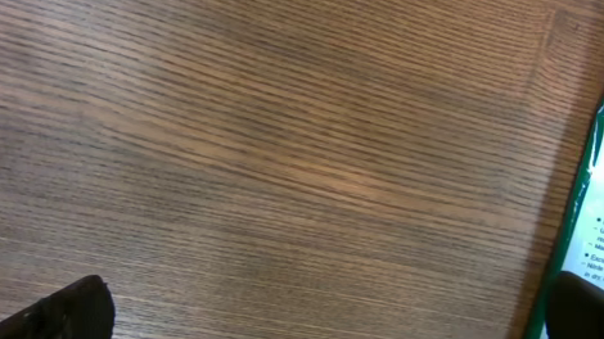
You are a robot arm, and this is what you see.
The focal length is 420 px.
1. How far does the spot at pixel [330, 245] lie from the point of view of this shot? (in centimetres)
16.7 centimetres
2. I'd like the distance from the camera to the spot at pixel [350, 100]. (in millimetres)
161 millimetres
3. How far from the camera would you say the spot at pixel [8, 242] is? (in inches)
6.3 inches
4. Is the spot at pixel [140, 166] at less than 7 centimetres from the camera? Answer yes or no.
no
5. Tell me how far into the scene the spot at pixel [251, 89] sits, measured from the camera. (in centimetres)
15.9 centimetres
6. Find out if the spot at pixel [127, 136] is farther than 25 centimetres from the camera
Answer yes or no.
no
